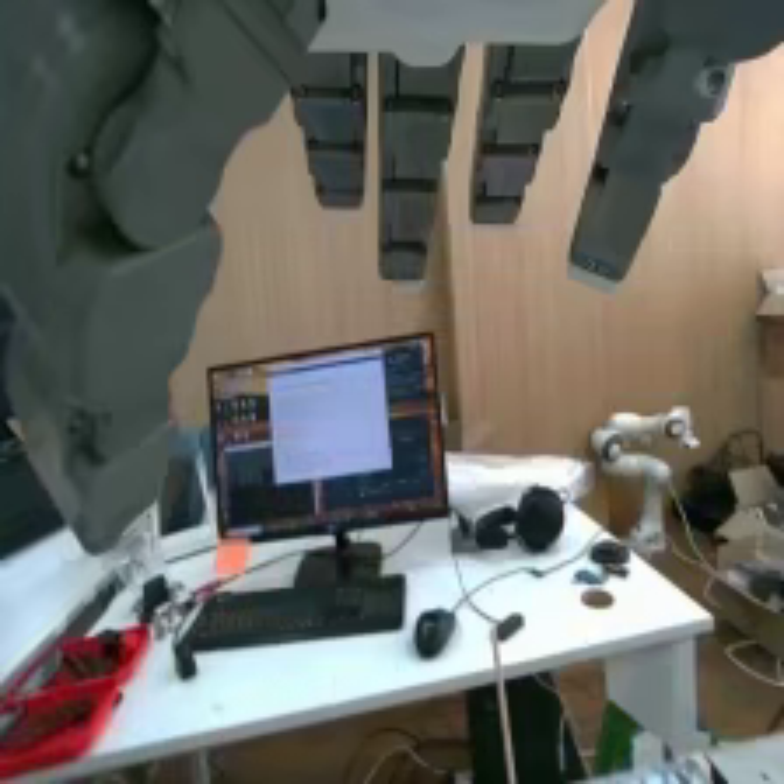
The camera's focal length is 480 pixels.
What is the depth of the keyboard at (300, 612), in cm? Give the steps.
Real span ≈ 42.8 cm
Edges: (195, 624), (404, 602)
Span in pixels = √((404 − 195)² + (624 − 602)²) = 210 px
Depth = focal length × real span ÷ span in pixels = 480 × 42.8 ÷ 210 = 97.8 cm
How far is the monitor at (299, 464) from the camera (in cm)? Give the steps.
Real span ≈ 54.0 cm
Edges: (214, 472), (444, 452)
Span in pixels = √((444 − 214)² + (472 − 452)²) = 231 px
Depth = focal length × real span ÷ span in pixels = 480 × 54.0 ÷ 231 = 112.2 cm
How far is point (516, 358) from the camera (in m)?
2.641
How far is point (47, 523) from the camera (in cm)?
112.6
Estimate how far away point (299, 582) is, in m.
1.079
